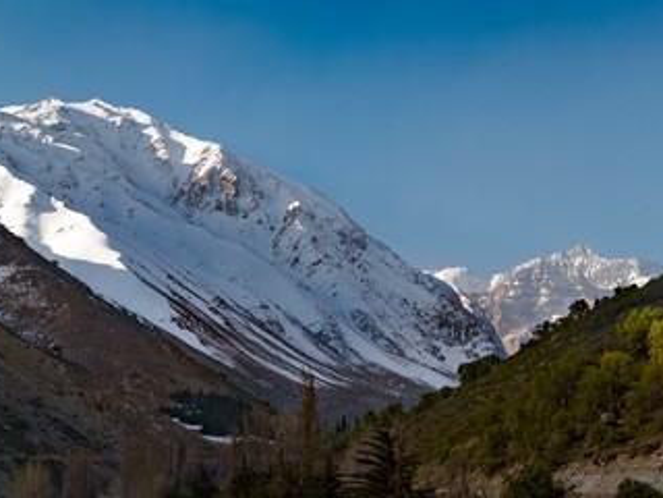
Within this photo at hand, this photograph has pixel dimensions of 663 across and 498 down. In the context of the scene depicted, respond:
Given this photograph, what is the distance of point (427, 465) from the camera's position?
45.3 meters

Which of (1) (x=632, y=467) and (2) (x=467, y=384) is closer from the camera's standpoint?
(1) (x=632, y=467)

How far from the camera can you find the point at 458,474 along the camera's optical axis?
3900 cm

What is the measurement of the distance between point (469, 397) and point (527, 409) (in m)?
16.7

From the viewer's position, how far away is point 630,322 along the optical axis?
47289mm

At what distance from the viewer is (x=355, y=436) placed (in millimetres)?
58785

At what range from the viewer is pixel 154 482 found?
52527mm

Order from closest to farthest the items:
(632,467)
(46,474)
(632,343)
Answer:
(632,467)
(632,343)
(46,474)

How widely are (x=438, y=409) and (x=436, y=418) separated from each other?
3.13 meters

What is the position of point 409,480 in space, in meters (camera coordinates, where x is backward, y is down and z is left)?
(-37.11, 6.06, -2.06)

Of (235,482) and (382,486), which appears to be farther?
(235,482)

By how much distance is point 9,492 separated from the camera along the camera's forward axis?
216 feet

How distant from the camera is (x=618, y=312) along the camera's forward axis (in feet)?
212

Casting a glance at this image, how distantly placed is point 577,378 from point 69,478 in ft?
82.8

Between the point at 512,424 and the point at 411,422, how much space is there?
1780cm

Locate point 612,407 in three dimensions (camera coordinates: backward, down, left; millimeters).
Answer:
(-38398, 4399, -7751)

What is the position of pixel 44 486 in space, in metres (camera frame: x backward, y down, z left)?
(-59.37, 9.59, 11.40)

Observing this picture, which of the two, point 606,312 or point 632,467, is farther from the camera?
point 606,312

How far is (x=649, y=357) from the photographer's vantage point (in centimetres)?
4127

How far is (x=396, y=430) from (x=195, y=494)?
7.61 meters

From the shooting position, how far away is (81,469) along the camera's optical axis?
59112mm

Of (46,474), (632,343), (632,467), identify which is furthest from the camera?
(46,474)

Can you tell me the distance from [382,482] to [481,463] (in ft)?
22.2
